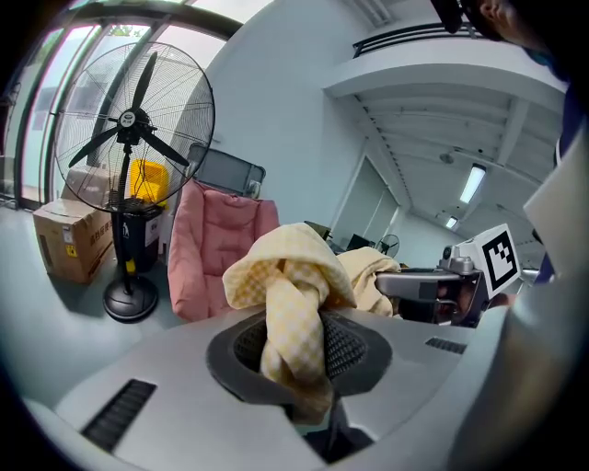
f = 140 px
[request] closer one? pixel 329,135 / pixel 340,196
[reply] pixel 329,135
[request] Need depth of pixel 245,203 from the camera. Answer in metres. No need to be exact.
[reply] 0.9
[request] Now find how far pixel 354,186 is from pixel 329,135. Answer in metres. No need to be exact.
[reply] 1.2
